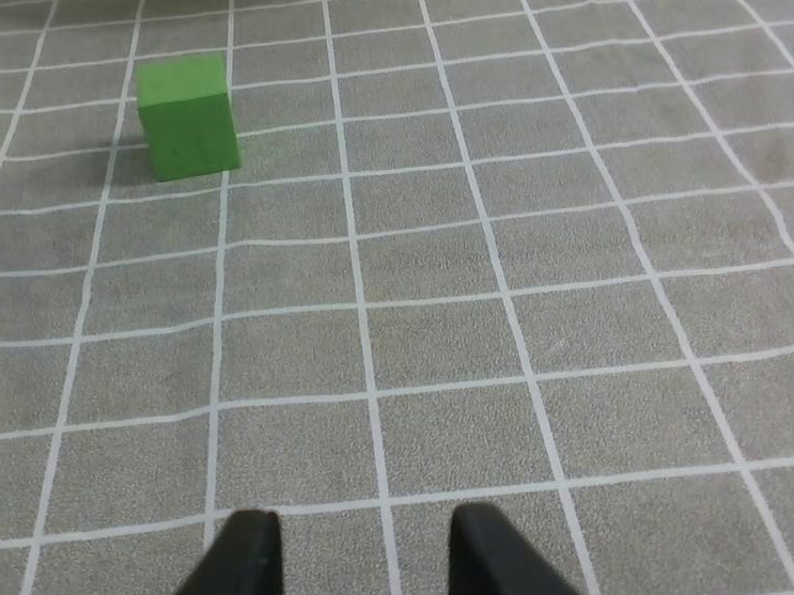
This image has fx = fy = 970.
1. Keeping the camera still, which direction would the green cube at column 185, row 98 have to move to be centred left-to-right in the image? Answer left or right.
Right.
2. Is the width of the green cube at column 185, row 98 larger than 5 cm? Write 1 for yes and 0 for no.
0
